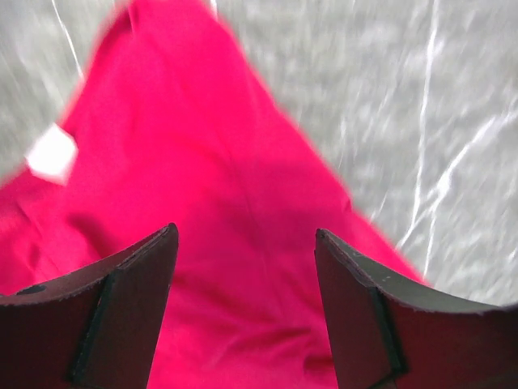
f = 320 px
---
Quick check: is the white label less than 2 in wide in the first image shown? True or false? True.
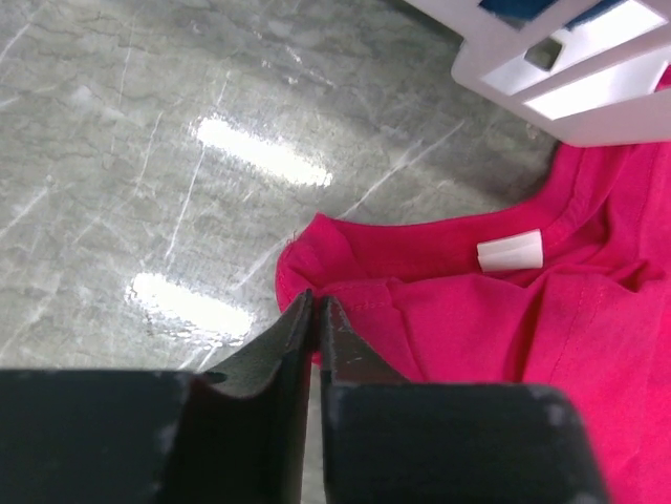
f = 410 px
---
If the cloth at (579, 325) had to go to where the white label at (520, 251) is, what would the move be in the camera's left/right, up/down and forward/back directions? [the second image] Left by 1.0 in; up by 1.3 in; forward by 0.0 in.
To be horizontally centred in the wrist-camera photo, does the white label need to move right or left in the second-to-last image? Right.
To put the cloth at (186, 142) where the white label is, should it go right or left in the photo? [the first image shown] Left.
